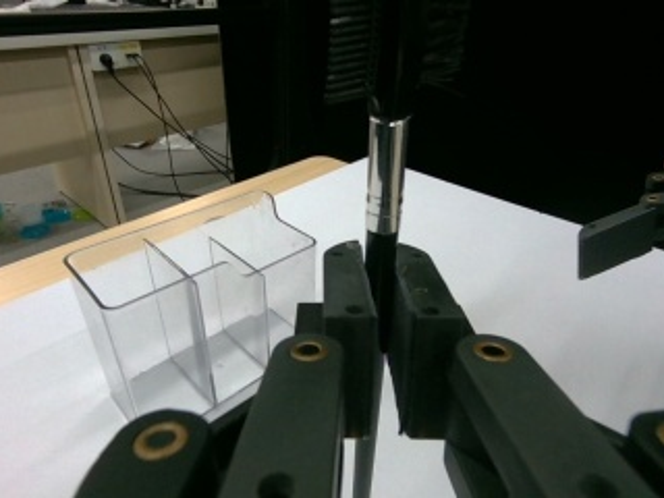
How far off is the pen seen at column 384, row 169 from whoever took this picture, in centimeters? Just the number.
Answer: 8.8
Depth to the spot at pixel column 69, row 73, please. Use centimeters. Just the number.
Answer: 148.8
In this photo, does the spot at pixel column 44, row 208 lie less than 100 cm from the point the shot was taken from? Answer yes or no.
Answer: no
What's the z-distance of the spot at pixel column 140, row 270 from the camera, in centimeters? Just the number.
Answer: 26.5
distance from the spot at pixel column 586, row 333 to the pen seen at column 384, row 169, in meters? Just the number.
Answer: 0.329
